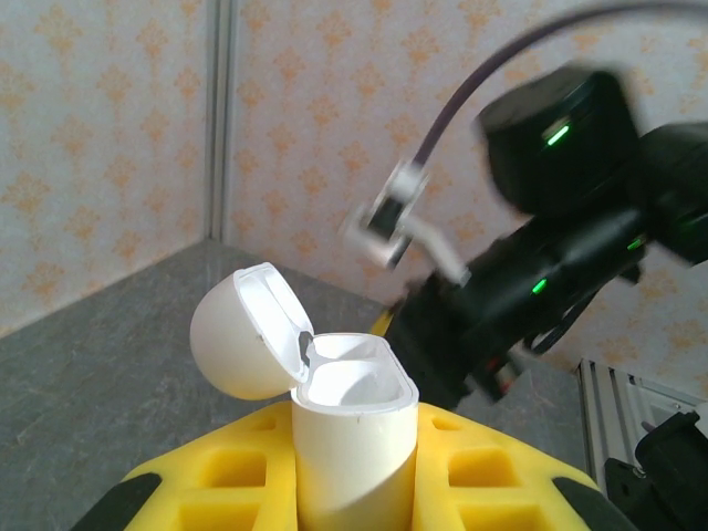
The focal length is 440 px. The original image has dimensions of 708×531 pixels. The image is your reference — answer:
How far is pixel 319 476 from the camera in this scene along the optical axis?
0.214 ft

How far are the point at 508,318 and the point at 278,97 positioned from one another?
0.640 meters

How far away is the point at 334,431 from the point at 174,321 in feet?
2.007

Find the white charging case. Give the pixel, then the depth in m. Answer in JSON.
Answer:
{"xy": [354, 437], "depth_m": 0.063}

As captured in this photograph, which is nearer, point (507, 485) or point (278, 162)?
point (507, 485)

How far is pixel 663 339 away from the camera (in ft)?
2.146

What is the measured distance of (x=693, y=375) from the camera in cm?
65.8

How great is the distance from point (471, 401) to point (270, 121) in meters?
0.566

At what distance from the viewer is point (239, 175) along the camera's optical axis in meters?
0.841

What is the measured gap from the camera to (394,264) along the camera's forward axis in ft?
0.821

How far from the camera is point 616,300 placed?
2.166 feet

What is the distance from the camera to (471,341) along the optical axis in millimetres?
221

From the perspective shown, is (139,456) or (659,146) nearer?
(659,146)

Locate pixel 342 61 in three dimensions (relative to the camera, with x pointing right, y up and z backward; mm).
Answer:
(-10, 324, -684)

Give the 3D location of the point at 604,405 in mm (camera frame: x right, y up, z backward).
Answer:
(367, -199, -619)

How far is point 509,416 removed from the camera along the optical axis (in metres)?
0.568

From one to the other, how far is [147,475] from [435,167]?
678mm
